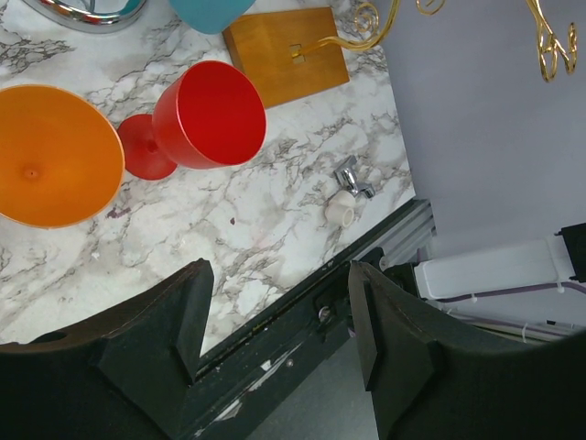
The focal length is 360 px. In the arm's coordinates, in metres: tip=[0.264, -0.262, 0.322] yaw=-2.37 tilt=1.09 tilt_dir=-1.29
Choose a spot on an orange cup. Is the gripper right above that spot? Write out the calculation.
Orange cup: pixel (55, 151)
Spot straight below the gripper: (94, 247)
Gap right in the picture ≈ -0.049 m
Gap up in the picture ≈ 0.079 m
Picture right, in the arm's axes = (cos(yaw), sin(yaw)) = (cos(-2.37), sin(-2.37)) = (-0.717, -0.697)
Picture up, in the arm's axes = (-sin(yaw), cos(yaw)) = (0.697, -0.717)
Move = gap right × picture right + gap up × picture up = -0.049 × (-0.717, -0.697) + 0.079 × (0.697, -0.717) = (0.090, -0.022) m
Target = tip + move = (0.264, -0.262) + (0.090, -0.022) = (0.354, -0.284) m
Distance to move = √(0.090² + (-0.022)²) = 0.093 m
Lined up (within 0.02 m)? 0.093 ≥ 0.02, so no
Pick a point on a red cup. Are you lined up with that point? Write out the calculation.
Red cup: pixel (209, 114)
Spot straight below the gripper: (94, 247)
Gap right in the picture ≈ 0.064 m
Gap up in the picture ≈ 0.125 m
Picture right, in the arm's axes = (cos(yaw), sin(yaw)) = (cos(-2.37), sin(-2.37)) = (-0.717, -0.697)
Picture up, in the arm's axes = (-sin(yaw), cos(yaw)) = (0.697, -0.717)
Move = gap right × picture right + gap up × picture up = 0.064 × (-0.717, -0.697) + 0.125 × (0.697, -0.717) = (0.041, -0.134) m
Target = tip + move = (0.264, -0.262) + (0.041, -0.134) = (0.305, -0.396) m
Distance to move = √(0.041² + (-0.134)²) = 0.140 m
Lined up (within 0.02 m)? 0.140 ≥ 0.02, so no
